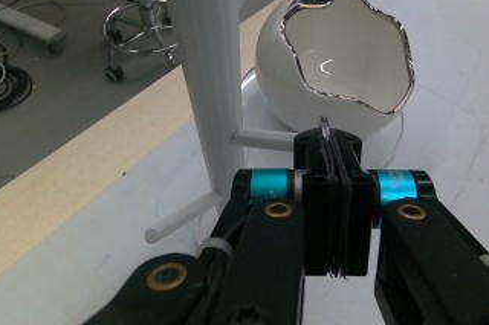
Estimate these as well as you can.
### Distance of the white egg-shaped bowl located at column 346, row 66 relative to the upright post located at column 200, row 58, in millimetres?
Approx. 234 mm

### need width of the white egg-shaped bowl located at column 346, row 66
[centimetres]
Approx. 12.3 cm

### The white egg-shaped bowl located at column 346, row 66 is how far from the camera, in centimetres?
Approx. 32.0 cm

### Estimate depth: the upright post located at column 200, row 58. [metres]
Approx. 0.105 m

